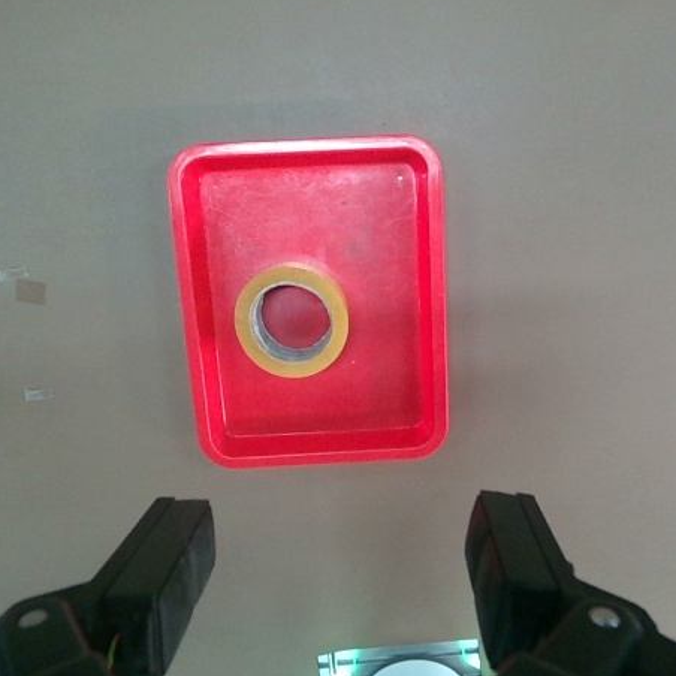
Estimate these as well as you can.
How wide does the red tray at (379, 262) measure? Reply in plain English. About 268 millimetres.
